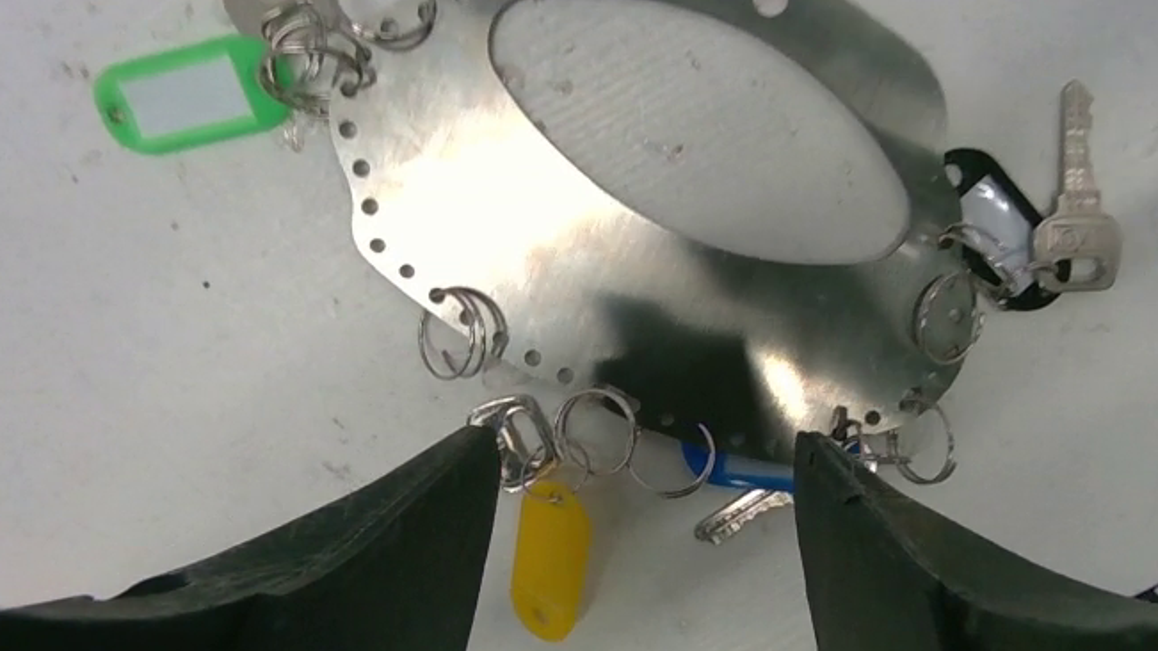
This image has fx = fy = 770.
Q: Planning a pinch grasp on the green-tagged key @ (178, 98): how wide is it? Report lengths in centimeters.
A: ~2 cm
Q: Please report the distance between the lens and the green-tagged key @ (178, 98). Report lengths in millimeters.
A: ~188 mm
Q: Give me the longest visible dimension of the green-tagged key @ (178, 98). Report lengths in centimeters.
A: ~4 cm
